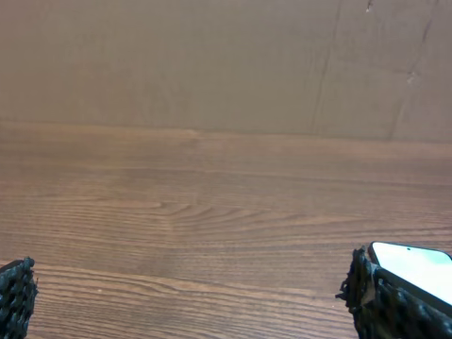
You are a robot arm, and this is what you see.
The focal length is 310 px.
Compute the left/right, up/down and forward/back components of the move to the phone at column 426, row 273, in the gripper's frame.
right 239 mm, down 149 mm and forward 151 mm
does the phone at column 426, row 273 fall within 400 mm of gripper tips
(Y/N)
Y
